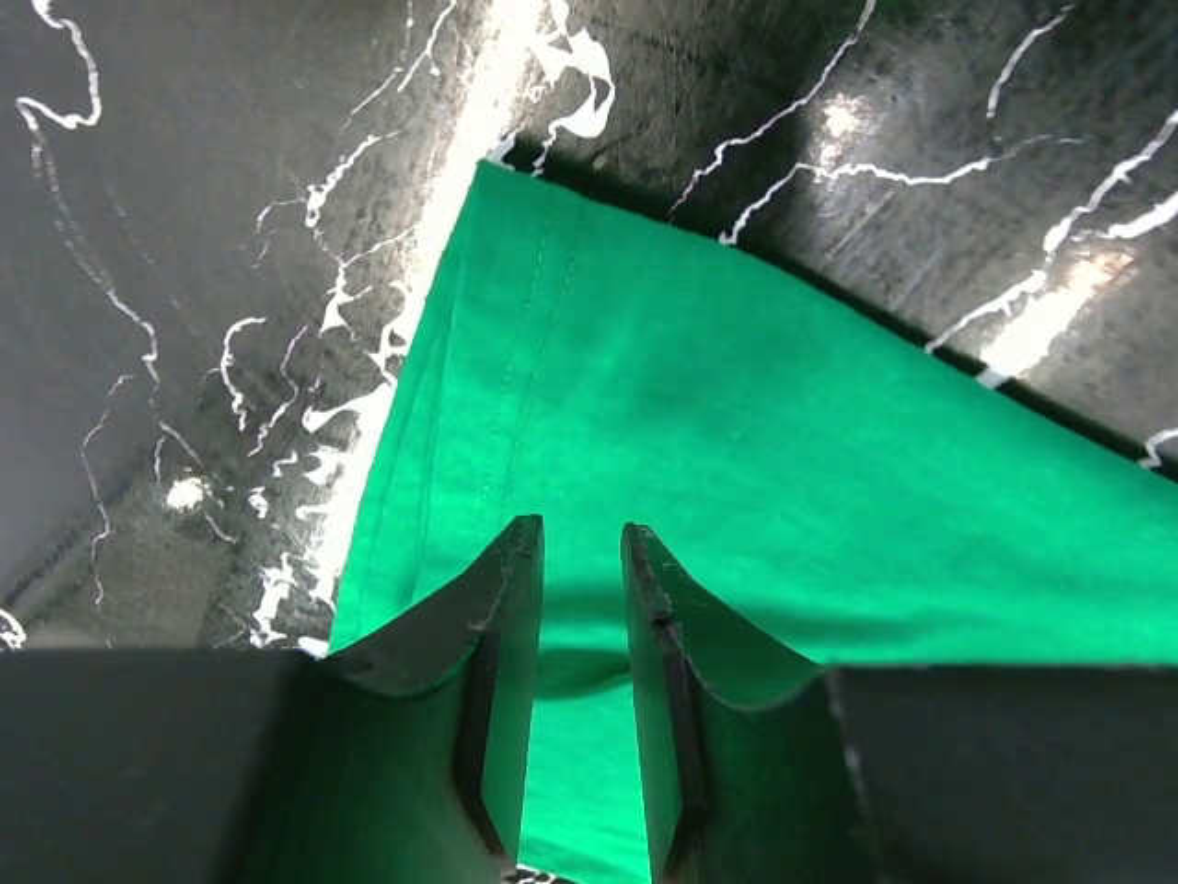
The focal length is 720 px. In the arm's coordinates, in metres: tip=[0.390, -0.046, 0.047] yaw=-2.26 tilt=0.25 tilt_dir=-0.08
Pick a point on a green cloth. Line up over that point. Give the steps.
Green cloth: at (612, 369)
Where the gripper would land: (604, 443)
Gap right in the image: about 0.001 m
Gap up in the image: about 0.022 m
Image right, in the arm's axes = (cos(yaw), sin(yaw)) = (cos(-2.26), sin(-2.26)) = (-0.636, -0.772)
Image up, in the arm's axes = (-sin(yaw), cos(yaw)) = (0.772, -0.636)
Move = gap right * image right + gap up * image up = 0.001 * (-0.636, -0.772) + 0.022 * (0.772, -0.636) = (0.016, -0.015) m
Goal = tip + move = (0.390, -0.046) + (0.016, -0.015) = (0.406, -0.061) m
Length of the move = sqrt(0.016^2 + (-0.015)^2) = 0.022 m
Lined up to begin with (within 0.02 m)? 0.022 >= 0.02, so no
